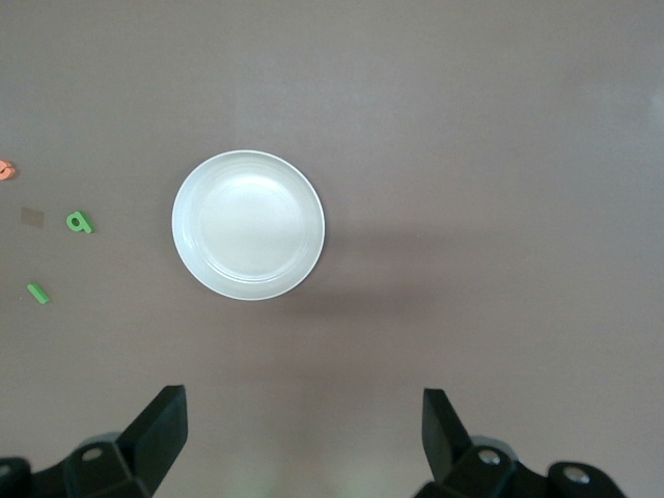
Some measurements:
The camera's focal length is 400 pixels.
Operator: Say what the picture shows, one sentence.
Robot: A wrist-camera view of a white plate and some small colored pieces on a plain grey-beige surface, with black gripper fingers at the bottom.
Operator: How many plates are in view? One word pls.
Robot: One
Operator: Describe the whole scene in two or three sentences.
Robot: A round, pale dish sits on a plain greyish surface, with a few small green and orange pieces off to its left. Two black gripper fingers reach in from the bottom edge, and nothing is held between them.
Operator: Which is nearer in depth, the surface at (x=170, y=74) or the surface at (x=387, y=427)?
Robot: the surface at (x=170, y=74)
